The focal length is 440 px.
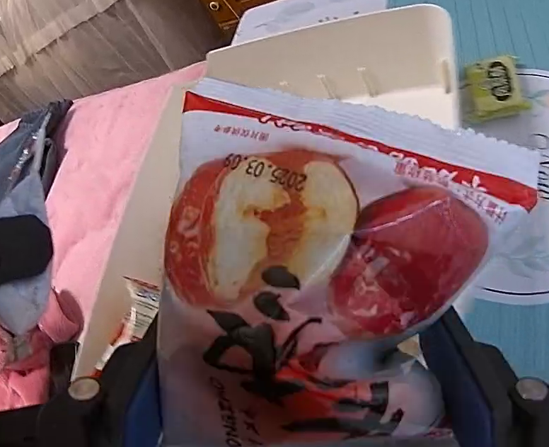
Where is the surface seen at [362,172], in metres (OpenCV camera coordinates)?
(0.018, -0.010, 0.087)

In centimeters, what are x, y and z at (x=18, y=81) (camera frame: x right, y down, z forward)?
(-123.6, -64.2, 173.0)

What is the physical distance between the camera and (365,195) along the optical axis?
0.282 feet

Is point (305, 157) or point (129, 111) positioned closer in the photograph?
point (305, 157)

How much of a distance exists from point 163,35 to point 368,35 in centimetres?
126.2

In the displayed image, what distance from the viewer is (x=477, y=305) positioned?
0.26m

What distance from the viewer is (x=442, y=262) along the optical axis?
0.276ft

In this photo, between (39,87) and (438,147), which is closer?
(438,147)

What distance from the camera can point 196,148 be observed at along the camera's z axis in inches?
3.80

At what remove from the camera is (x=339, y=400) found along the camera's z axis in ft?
0.29

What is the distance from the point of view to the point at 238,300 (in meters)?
0.09

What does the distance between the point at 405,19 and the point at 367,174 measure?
0.26 m

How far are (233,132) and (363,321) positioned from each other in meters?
0.05

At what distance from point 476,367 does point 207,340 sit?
5.7cm

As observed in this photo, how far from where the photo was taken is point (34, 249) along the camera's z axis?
12.0 centimetres

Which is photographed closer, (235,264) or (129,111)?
(235,264)

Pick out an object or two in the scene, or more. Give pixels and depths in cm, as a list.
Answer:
- white-and-red apple-printed bag [320,261]: 8.5 cm
- small green packet [494,81]: 30.3 cm

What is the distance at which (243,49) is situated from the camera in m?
0.36
